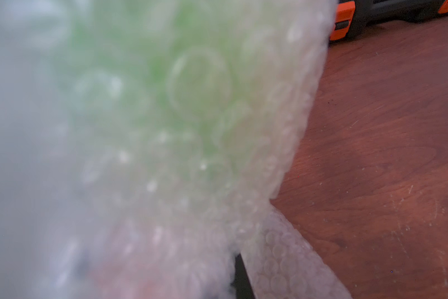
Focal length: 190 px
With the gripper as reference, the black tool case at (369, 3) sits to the right.
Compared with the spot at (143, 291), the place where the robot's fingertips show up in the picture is higher.
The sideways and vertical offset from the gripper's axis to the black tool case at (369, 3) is 22.9 centimeters to the right and 14.9 centimeters up.
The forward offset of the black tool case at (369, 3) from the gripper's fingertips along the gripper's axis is 31.2 centimeters.
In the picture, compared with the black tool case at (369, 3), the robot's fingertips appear lower.
